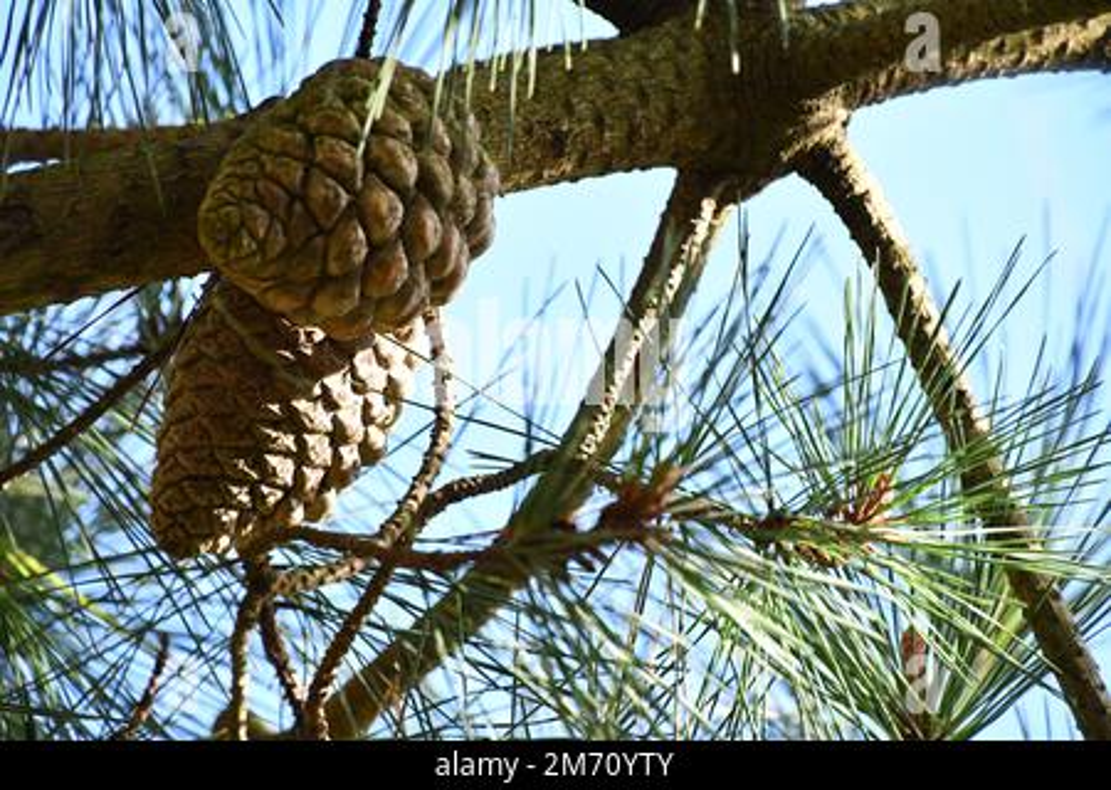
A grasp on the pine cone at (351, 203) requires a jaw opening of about 8.2 cm.
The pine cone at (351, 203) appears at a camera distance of 93.1 cm.
